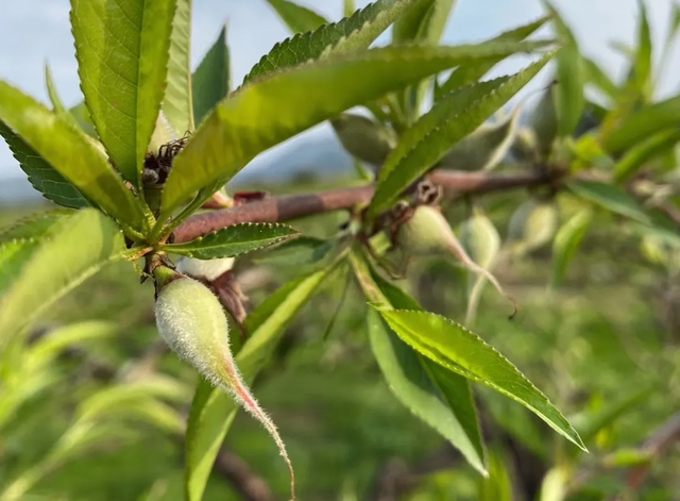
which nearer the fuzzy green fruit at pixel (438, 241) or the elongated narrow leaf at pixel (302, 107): the elongated narrow leaf
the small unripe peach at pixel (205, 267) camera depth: 198 mm
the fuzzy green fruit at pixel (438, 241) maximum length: 32 mm
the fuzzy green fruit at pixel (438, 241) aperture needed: 9 mm
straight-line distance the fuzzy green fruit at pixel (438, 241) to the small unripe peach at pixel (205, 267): 57 mm
